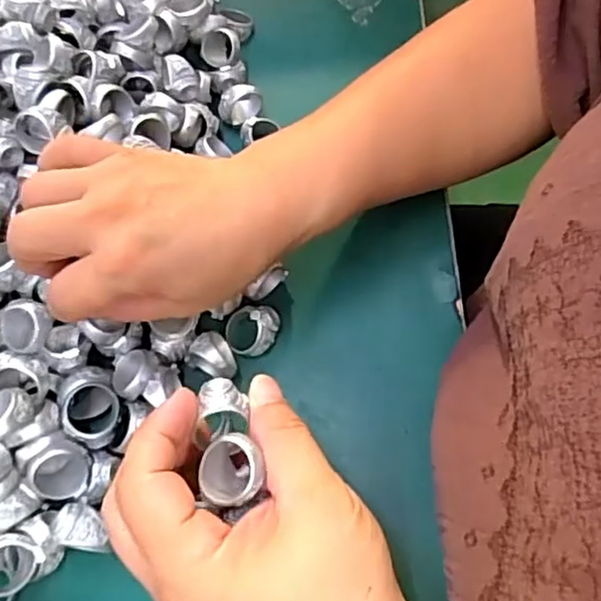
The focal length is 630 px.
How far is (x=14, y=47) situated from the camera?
338mm

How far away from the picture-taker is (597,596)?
18.2 cm

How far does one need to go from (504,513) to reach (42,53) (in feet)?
1.052

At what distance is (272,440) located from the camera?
0.241m

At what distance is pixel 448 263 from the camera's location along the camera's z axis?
1.125 feet

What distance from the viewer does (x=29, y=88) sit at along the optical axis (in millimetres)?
318

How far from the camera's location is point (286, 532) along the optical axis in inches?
8.71

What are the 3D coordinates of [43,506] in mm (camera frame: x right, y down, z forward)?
(-117, 92, 313)

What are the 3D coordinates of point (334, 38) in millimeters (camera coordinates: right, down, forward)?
(23, -180, 412)

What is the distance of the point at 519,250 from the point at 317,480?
0.118 metres

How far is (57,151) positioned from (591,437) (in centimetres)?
24.2

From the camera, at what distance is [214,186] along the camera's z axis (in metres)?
0.278

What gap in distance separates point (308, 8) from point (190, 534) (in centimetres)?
35.2

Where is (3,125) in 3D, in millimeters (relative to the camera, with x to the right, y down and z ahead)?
(-149, -90, 318)

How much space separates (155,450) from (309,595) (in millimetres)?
70

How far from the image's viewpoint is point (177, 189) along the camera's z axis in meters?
0.274

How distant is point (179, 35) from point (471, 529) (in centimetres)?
32.0

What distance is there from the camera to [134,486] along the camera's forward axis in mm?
219
